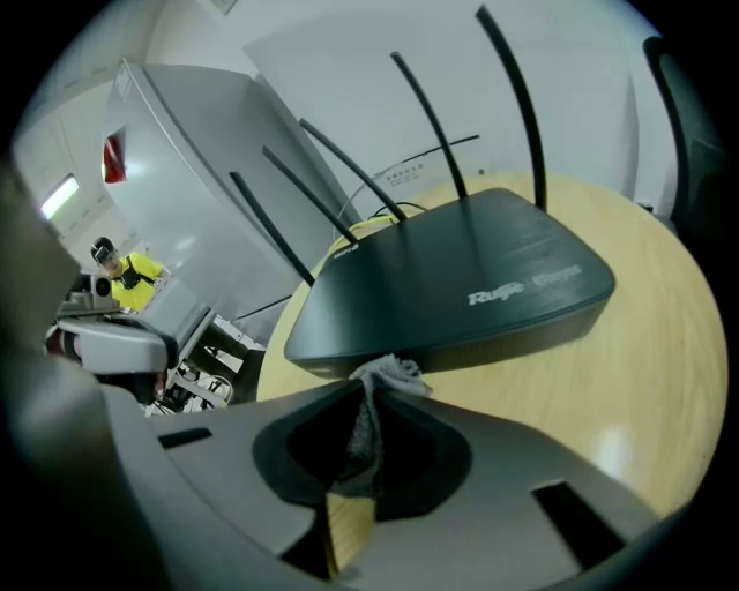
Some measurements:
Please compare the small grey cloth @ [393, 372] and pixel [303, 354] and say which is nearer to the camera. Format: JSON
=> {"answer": "small grey cloth @ [393, 372]"}
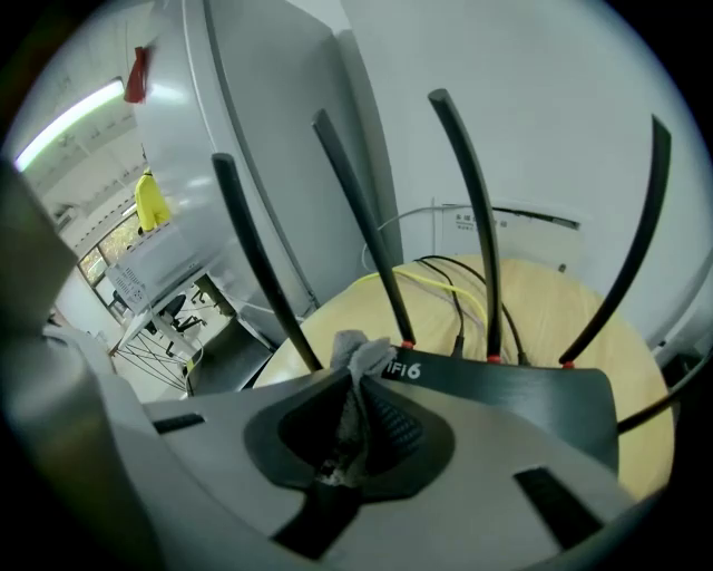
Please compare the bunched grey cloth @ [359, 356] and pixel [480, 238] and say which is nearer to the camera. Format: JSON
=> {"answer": "pixel [480, 238]"}
